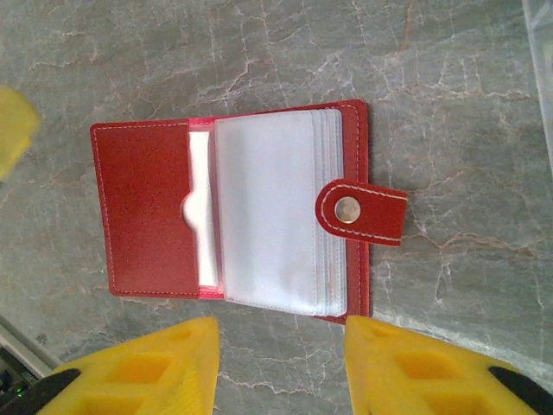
Would the fingertips go beyond being level with the card holder at x=233, y=220 if the gripper moved 100mm the way it points? Yes.
is the robot's hand on the left or right of the card holder at x=233, y=220 in this shot? Right.
